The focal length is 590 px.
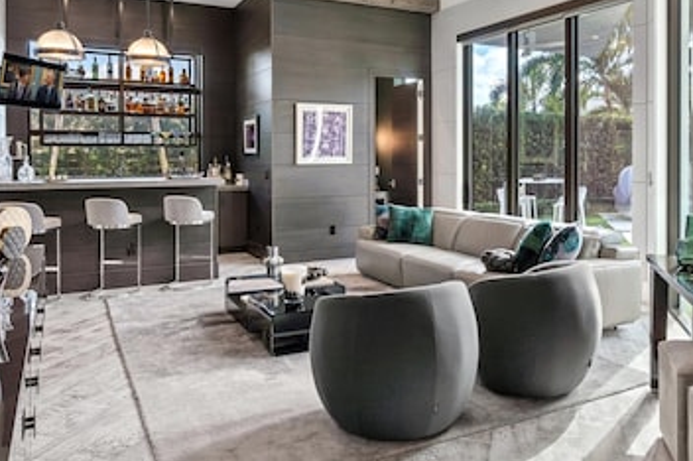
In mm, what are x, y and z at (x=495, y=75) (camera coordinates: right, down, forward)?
(1919, -2004, 7353)

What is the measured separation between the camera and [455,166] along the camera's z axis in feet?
25.7

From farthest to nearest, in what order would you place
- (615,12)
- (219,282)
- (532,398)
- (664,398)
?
1. (219,282)
2. (615,12)
3. (532,398)
4. (664,398)

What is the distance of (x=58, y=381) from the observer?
379 cm

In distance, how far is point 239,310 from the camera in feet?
16.2

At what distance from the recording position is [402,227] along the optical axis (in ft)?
20.9

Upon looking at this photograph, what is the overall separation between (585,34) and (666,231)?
232cm

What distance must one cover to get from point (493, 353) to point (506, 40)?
4.96m

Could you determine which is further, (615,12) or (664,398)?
(615,12)

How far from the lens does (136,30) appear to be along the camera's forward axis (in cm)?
802

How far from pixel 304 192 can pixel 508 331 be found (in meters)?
4.86

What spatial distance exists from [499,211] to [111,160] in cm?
540

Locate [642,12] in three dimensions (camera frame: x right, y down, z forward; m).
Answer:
(2.64, -1.94, 4.98)

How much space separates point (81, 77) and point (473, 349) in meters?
7.14

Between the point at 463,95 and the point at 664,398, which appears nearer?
the point at 664,398

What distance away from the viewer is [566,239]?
433 centimetres

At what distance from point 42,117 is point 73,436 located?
6.06 meters

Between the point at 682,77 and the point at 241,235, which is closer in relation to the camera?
the point at 682,77

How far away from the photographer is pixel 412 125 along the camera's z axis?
856 cm

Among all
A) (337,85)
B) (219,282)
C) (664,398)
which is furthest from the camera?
(337,85)

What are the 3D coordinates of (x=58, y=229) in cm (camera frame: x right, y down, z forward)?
(-290, -4, 607)

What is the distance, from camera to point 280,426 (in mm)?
3118

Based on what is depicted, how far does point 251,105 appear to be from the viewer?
8.14 meters
